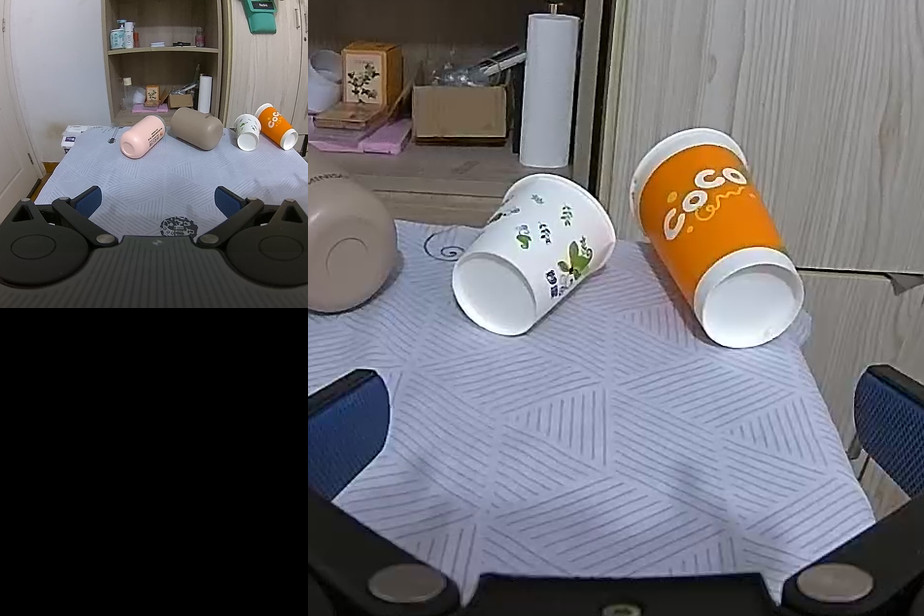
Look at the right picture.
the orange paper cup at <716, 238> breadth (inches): 2.7
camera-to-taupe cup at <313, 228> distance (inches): 13.6
